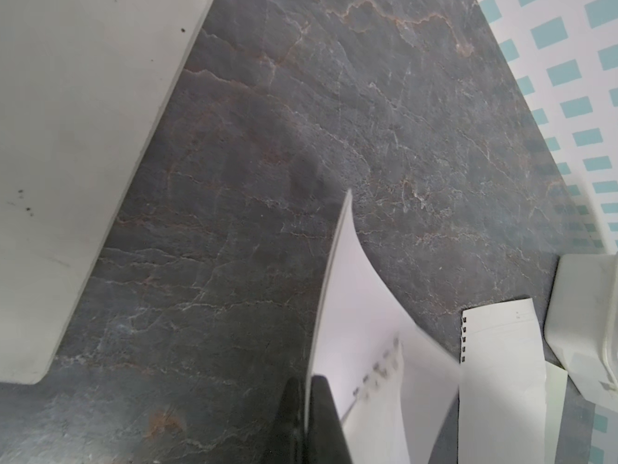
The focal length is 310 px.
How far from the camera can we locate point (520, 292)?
417 mm

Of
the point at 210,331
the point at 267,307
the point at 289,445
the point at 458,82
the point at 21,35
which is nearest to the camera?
the point at 289,445

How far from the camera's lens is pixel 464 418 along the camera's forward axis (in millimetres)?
333

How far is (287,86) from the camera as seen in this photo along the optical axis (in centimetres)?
20.1

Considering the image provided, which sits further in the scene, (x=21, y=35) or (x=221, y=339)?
(x=221, y=339)

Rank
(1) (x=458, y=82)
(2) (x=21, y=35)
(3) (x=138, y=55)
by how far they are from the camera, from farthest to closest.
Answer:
(1) (x=458, y=82), (3) (x=138, y=55), (2) (x=21, y=35)

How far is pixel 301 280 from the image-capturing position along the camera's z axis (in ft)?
0.690

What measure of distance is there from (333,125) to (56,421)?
0.713 feet

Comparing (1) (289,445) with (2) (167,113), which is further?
(2) (167,113)

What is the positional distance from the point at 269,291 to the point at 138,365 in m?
0.078

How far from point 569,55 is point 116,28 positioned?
19.52 inches

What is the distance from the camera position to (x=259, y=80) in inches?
7.45

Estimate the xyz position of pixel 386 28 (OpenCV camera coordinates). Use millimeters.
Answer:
(64, -160, 257)

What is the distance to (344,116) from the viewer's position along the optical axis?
231 mm

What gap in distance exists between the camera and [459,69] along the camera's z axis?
32.5 cm

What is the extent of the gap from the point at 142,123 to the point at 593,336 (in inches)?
21.59

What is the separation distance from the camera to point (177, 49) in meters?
0.152

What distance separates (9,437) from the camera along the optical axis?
0.126m

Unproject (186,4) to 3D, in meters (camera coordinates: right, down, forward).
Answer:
(-0.063, -0.109, 0.154)

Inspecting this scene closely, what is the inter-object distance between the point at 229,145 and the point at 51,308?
11.1cm

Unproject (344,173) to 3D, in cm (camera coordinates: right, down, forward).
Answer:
(2.6, -4.2, 23.2)

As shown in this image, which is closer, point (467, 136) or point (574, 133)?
point (467, 136)

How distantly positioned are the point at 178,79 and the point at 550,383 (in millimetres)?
600
